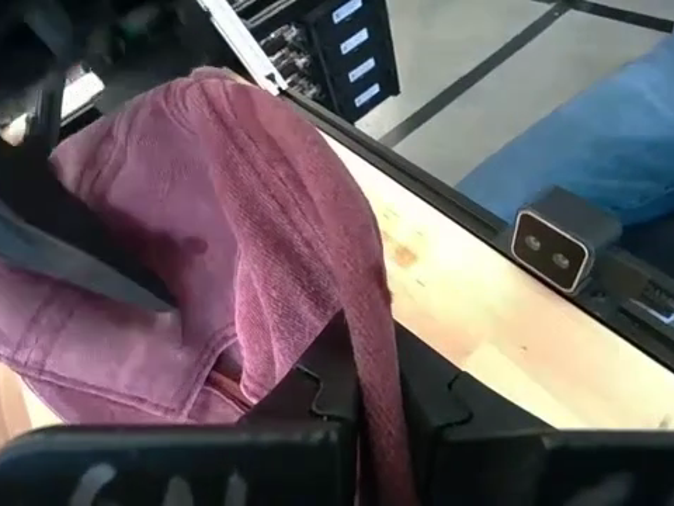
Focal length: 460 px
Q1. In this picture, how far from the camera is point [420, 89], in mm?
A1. Looks like 1682 millimeters.

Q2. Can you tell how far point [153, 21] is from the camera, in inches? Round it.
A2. Approximately 7 inches.

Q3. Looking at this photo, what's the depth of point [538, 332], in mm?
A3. I'd say 260 millimeters.

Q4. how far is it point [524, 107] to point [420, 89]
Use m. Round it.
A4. About 0.38 meters, straight-line.

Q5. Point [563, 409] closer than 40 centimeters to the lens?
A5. yes

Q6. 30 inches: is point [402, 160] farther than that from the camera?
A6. no

